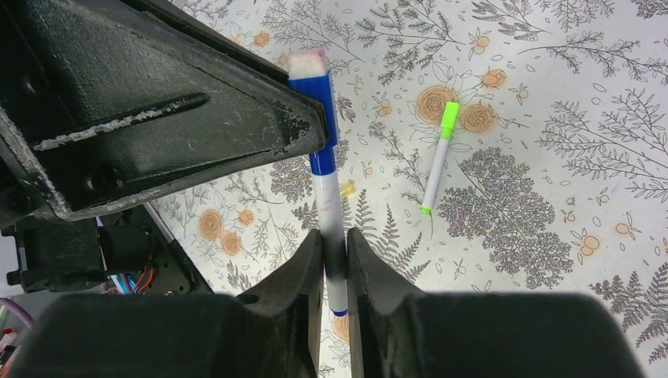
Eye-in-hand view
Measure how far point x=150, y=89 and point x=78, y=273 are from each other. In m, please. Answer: 0.348
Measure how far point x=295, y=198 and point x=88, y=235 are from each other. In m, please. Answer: 0.224
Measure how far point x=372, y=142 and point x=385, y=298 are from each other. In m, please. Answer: 0.293
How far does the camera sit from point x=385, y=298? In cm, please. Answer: 7.5
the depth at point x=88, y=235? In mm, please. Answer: 362
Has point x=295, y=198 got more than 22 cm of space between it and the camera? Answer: Yes.
